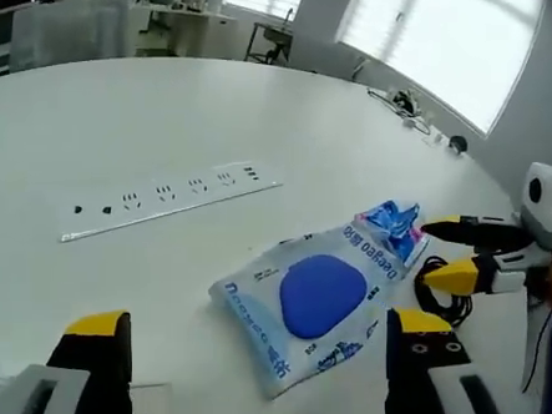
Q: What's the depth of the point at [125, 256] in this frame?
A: ~21.0 cm
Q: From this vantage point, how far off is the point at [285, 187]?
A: ~37.2 cm
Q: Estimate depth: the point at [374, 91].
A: ~145.9 cm
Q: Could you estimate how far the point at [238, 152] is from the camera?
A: ~39.3 cm
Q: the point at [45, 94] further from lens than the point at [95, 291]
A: yes
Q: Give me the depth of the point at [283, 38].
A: ~246.4 cm
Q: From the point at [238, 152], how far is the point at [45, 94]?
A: ~42.9 cm
